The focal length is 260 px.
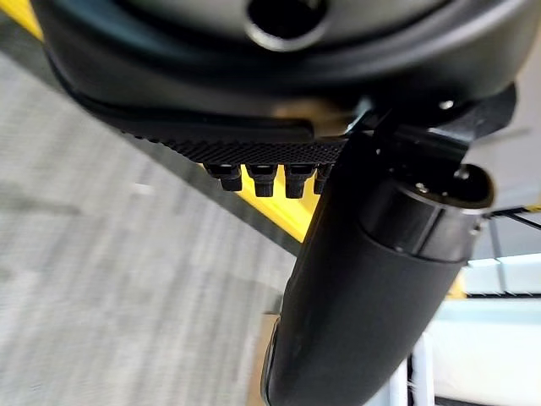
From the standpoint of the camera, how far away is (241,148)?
75 mm

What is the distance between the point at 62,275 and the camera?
506 mm

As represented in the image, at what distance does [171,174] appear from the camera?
2.352 ft

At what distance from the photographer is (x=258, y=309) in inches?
36.28

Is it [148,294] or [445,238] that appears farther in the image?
[148,294]

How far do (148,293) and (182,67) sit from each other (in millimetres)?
705

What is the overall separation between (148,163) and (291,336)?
71.9 cm

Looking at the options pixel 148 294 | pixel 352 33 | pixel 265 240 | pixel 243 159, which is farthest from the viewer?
pixel 265 240

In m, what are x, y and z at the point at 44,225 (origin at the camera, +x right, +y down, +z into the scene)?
(-0.463, 0.020, 0.492)

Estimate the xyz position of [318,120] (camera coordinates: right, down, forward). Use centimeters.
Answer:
(0.7, -1.9, 5.3)

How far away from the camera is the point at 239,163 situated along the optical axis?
3.50 inches

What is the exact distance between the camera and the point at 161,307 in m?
0.656

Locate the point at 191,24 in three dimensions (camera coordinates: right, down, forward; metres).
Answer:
(-0.015, -0.030, 0.041)

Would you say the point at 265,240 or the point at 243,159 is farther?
the point at 265,240

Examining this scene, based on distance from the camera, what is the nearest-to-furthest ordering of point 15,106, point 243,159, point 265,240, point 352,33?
1. point 352,33
2. point 243,159
3. point 15,106
4. point 265,240

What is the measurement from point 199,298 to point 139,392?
0.247 m

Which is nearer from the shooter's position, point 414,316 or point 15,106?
point 414,316

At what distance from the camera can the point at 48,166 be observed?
0.507 meters

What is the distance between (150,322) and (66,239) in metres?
0.268

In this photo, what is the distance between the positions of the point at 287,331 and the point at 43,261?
0.628 metres

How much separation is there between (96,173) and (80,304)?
27.9 cm

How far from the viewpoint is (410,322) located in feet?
0.168

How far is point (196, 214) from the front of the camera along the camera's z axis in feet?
2.526
